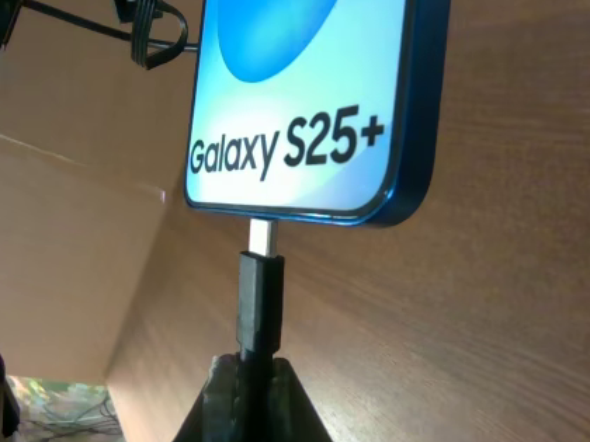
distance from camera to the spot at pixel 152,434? Looks like 65 centimetres.
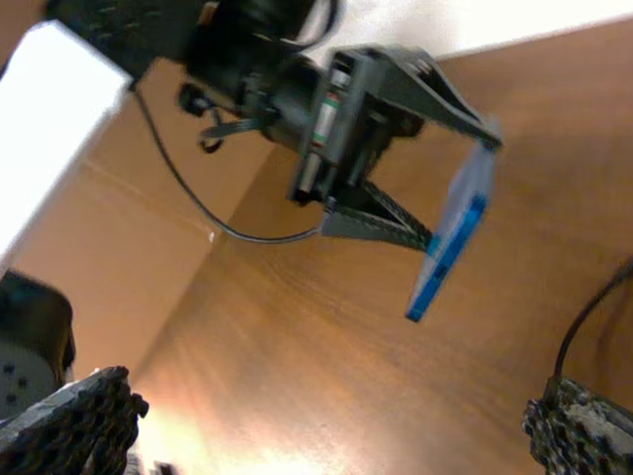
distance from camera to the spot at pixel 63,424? Looks like 7 centimetres.
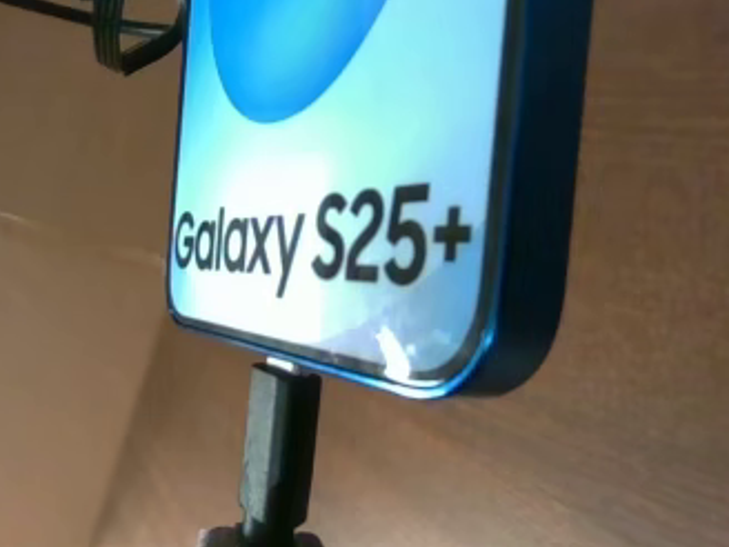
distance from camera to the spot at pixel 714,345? Looks like 32 centimetres.
